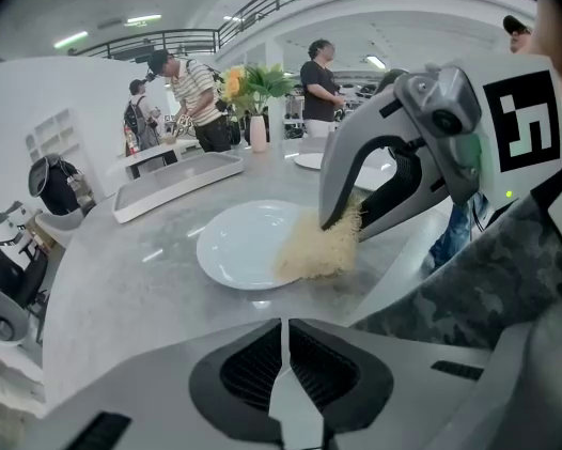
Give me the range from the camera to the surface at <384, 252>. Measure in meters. 0.177 meters
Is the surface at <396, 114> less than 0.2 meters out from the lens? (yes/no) yes
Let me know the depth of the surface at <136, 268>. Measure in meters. 0.165 meters
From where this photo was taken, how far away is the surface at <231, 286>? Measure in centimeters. 13.9 centimeters
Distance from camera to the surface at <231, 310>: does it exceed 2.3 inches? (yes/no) yes
